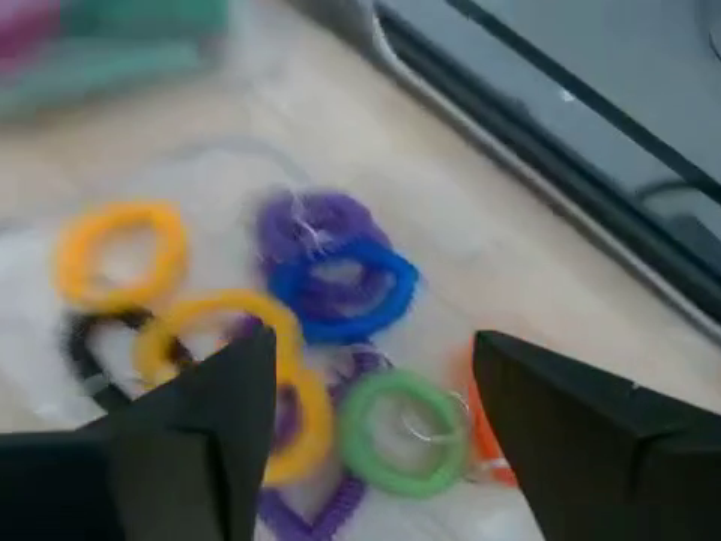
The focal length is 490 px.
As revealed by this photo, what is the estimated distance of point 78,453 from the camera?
0.032 m

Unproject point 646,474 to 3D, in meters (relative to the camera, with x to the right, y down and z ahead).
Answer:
(0.034, 0.025, 0.060)

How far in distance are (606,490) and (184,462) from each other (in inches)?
2.18

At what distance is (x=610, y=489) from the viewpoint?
66 mm

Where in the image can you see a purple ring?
(317, 223)

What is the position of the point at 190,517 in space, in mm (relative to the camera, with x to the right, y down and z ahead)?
(-19, 28, 53)

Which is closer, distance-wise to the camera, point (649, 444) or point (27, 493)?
point (27, 493)

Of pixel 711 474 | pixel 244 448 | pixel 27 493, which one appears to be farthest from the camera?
pixel 244 448

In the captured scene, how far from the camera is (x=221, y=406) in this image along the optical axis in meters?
0.064

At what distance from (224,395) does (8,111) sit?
0.260 m

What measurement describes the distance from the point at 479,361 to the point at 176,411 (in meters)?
0.068

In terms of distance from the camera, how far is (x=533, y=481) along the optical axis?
0.277 feet

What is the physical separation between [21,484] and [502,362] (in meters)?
0.081

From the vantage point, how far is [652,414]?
0.213 ft

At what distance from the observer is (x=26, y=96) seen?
24.2 cm

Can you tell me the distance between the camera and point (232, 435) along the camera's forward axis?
0.222ft

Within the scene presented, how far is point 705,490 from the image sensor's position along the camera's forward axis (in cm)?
5.3

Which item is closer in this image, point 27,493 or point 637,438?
point 27,493
